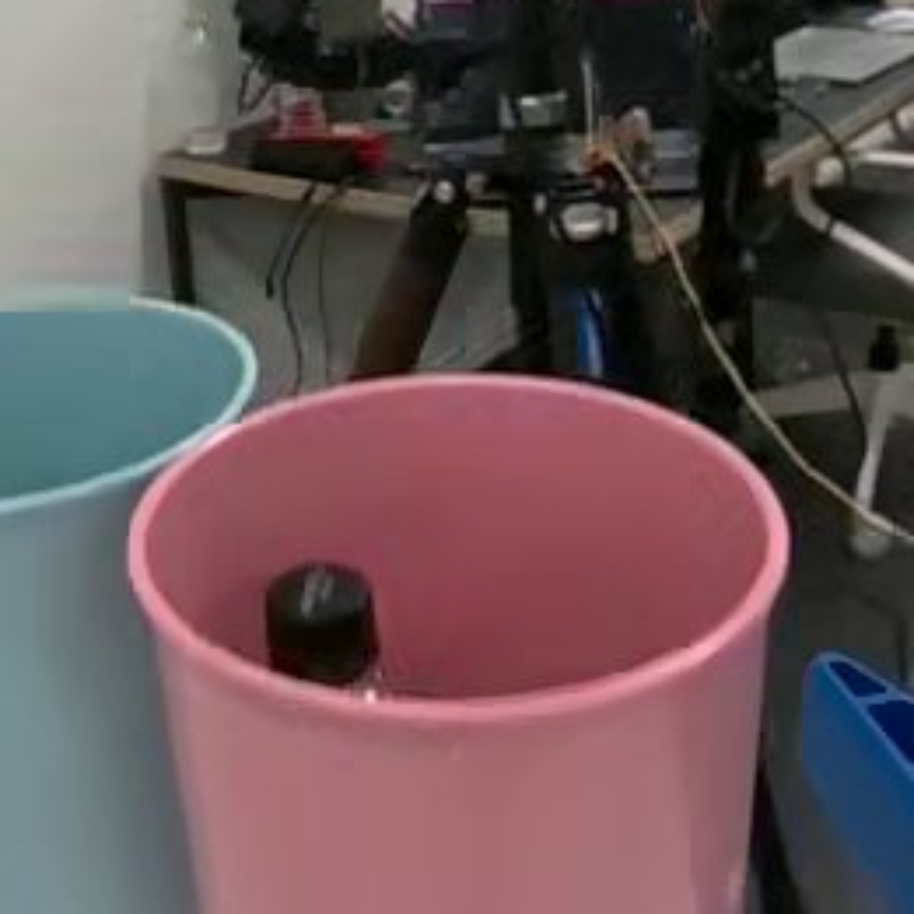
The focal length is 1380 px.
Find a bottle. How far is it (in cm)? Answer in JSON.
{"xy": [316, 618], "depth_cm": 35.8}
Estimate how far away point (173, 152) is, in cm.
204.5
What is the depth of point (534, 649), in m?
0.44
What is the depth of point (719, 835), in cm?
32.2
